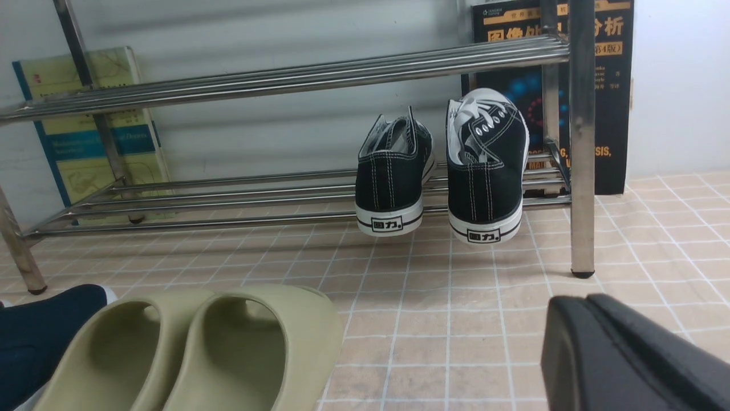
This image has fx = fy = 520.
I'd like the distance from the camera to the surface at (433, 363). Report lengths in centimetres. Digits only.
43.7

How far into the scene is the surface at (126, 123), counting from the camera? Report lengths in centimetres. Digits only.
82.2

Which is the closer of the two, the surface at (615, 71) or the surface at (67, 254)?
surface at (615, 71)

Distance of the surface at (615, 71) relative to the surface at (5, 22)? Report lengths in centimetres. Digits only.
90.3

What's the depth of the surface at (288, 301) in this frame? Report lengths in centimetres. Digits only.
42.9

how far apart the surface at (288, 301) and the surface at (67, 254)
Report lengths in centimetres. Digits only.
54.8

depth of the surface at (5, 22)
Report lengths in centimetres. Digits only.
81.2

